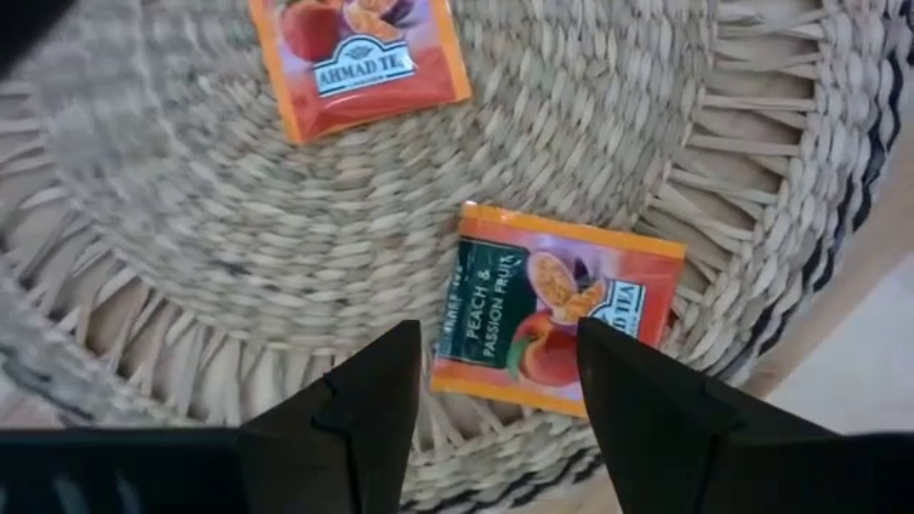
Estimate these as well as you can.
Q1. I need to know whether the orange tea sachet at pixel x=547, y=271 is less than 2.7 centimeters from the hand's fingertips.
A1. no

